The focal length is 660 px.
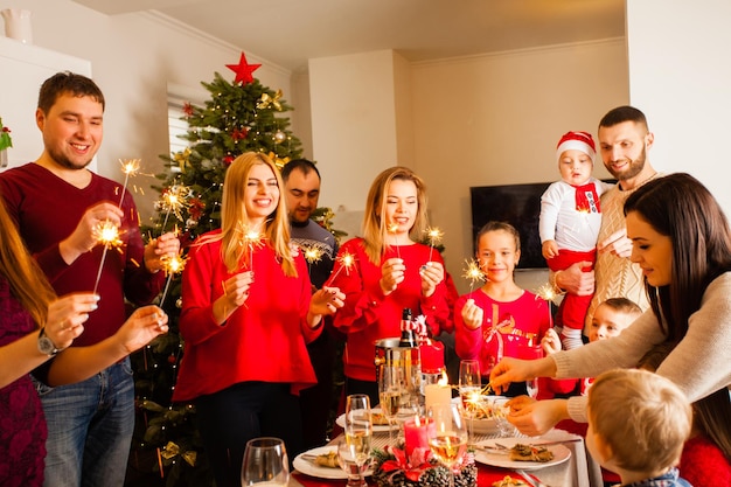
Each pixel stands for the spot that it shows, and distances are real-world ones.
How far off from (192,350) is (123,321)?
0.28 meters

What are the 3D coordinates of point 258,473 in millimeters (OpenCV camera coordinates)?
(-224, 482, 1391)

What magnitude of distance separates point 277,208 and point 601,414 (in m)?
1.69

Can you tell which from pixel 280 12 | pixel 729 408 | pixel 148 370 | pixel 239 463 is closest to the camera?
pixel 729 408

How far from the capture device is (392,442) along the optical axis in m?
1.99

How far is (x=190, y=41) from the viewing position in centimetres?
598

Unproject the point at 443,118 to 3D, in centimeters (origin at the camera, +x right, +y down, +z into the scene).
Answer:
(86, -138, 733)

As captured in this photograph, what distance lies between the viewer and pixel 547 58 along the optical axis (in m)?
6.98

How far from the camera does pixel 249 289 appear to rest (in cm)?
259

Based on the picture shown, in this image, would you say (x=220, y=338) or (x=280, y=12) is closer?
(x=220, y=338)

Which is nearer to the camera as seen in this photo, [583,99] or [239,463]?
[239,463]

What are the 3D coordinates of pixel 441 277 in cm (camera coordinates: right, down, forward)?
(33, 15, 288)

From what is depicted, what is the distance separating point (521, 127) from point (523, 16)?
4.67ft

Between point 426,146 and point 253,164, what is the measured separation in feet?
16.2

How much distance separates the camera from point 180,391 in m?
2.55

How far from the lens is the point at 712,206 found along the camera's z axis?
183 cm

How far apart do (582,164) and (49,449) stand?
9.72ft

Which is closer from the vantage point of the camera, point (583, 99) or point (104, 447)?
point (104, 447)

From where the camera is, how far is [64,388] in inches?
89.7

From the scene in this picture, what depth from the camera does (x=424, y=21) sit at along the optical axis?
5895 millimetres

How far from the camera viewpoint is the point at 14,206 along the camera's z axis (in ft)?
7.66

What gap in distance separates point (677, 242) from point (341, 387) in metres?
3.10

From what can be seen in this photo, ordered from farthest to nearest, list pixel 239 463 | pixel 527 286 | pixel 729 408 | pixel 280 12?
1. pixel 527 286
2. pixel 280 12
3. pixel 239 463
4. pixel 729 408
